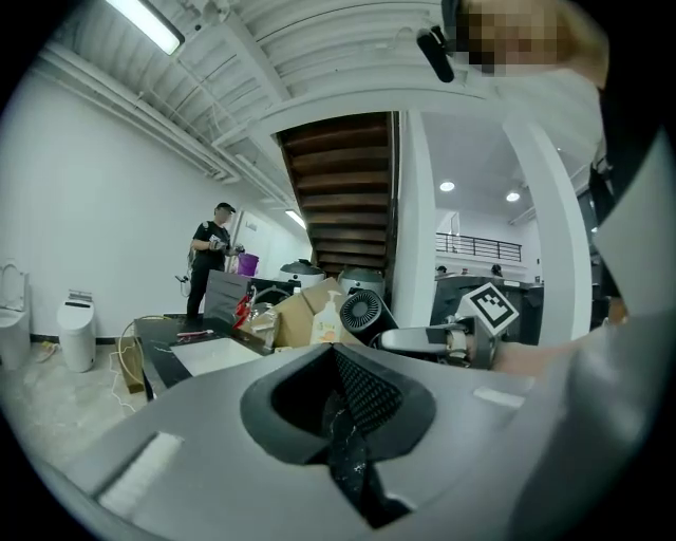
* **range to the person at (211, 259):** 1503 mm
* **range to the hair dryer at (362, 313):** 234 mm
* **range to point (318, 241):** 2726 mm
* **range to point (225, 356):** 513 mm
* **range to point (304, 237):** 4491 mm
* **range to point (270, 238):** 3480 mm
